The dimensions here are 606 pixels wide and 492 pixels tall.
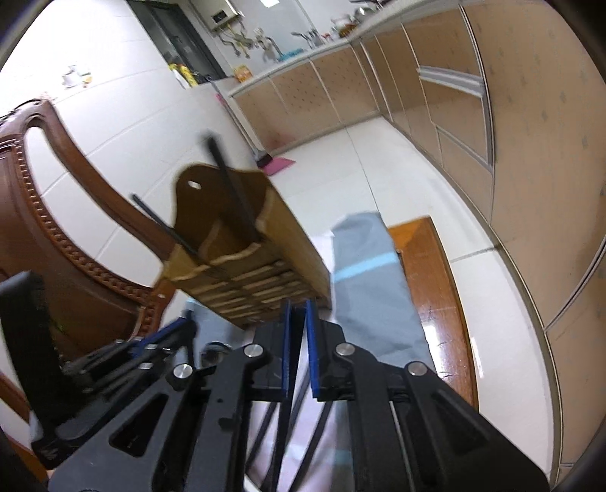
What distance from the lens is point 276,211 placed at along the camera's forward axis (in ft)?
0.671

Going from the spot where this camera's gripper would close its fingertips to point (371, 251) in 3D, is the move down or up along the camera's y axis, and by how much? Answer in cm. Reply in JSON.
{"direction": "up", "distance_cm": 3.0}

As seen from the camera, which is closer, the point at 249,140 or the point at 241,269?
the point at 241,269

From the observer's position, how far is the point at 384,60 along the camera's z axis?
874 mm

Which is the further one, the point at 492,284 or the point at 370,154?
the point at 370,154

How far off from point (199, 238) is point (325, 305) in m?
0.166

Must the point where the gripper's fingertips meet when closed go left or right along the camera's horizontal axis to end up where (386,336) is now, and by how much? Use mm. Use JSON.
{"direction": "right", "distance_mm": 81}

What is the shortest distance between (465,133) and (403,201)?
0.460 metres

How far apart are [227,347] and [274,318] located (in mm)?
70

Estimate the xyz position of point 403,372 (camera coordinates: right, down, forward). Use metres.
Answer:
(0.036, 0.044, 0.067)

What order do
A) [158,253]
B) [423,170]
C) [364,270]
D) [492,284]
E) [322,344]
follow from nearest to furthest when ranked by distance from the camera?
[322,344]
[364,270]
[158,253]
[492,284]
[423,170]

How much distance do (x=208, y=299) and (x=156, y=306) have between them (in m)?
0.133

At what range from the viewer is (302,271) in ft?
0.703

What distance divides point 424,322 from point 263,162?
5.916 feet

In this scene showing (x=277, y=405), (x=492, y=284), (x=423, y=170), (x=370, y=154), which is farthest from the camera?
(x=370, y=154)

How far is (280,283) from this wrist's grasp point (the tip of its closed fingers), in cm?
9.8

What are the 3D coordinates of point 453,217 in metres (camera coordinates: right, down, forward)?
(0.587, -0.109, 0.751)

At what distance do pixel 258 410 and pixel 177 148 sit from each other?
120.1 centimetres

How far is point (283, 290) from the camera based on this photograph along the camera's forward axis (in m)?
0.234

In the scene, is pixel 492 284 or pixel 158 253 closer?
pixel 158 253

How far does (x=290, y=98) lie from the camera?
1722 mm

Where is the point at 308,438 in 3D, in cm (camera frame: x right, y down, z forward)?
(0.8, 18.0, 16.3)

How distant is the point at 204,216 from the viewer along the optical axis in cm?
24.1

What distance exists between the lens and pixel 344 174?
4.386 ft

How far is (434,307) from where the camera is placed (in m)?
0.201

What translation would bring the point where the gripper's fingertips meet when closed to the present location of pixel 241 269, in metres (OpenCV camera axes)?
(-0.055, -0.015, 0.079)

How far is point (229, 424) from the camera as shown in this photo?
0.046 m
